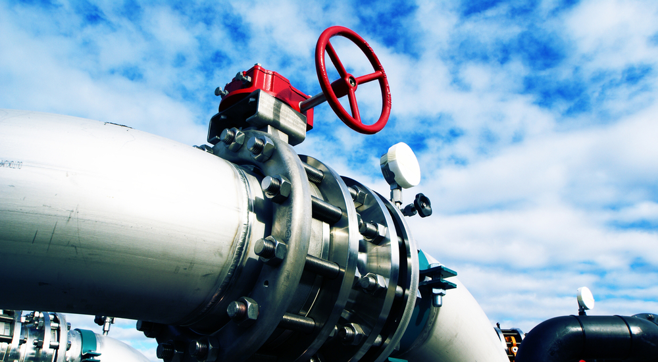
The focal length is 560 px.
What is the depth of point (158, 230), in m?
0.794
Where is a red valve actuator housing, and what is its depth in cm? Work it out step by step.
Position in the image: (266, 86)
Opposite edges: (227, 83), (310, 97)
Apparent size = √((310 - 227)² + (97 - 83)²) = 84 px
Physical size ≈ 17.2 cm
Depth = focal length × physical size / apparent size = 560 × 17.2 / 84 = 114.7 cm
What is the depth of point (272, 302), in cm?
84.3
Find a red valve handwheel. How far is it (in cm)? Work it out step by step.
Position in the image: (351, 80)
Opposite edges: (327, 29), (373, 133)
Apparent size = √((373 - 327)² + (133 - 29)²) = 114 px
Physical size ≈ 23.7 cm
Depth = focal length × physical size / apparent size = 560 × 23.7 / 114 = 116.4 cm
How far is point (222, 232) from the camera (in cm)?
85.2
